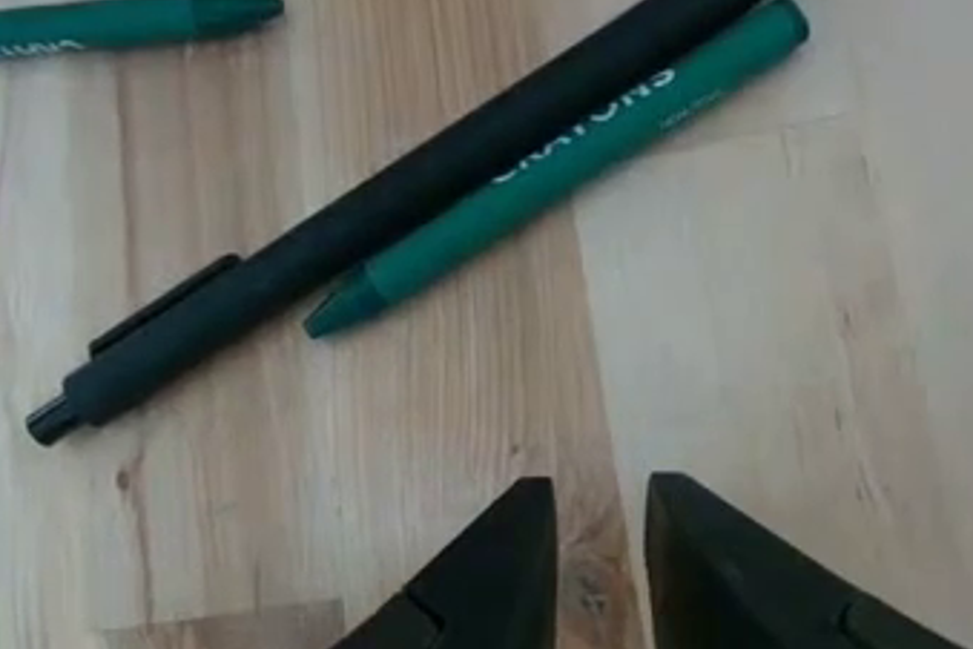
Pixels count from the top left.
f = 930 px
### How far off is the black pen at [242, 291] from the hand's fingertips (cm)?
It measures 7.1 centimetres.

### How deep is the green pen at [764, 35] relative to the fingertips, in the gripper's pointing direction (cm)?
Roughly 4.9 centimetres ahead of the tips.

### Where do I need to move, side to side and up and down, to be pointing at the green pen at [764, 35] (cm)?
Just 2.6 centimetres to the right and 5.3 centimetres up.

